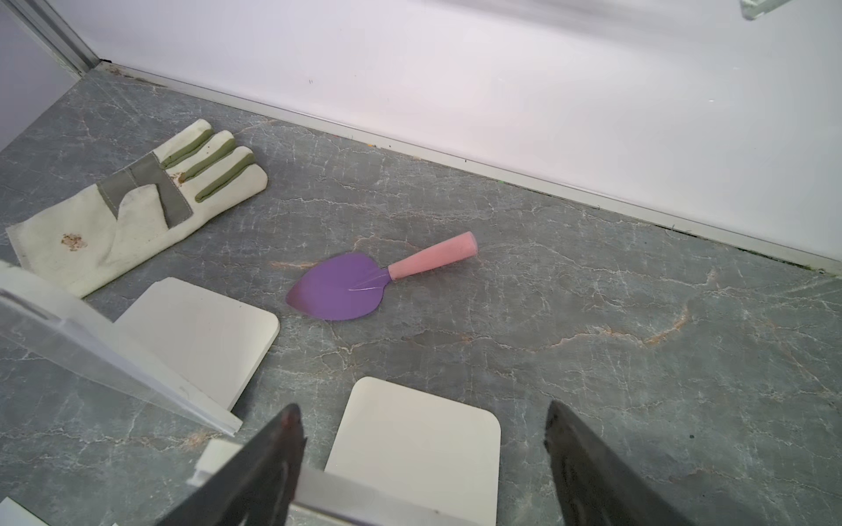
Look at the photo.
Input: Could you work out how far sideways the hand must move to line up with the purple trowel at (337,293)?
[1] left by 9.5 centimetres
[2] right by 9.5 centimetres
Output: 1
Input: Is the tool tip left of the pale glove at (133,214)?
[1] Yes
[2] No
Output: 2
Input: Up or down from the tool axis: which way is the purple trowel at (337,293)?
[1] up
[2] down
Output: 2
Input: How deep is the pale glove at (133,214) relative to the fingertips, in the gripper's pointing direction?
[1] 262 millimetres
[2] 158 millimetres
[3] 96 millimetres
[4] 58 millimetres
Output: 1
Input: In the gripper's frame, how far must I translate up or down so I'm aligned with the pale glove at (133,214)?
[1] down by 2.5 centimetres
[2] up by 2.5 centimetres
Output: 1
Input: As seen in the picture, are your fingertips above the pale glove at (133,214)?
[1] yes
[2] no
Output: 2
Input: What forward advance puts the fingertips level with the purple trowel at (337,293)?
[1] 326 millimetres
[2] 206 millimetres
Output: 2
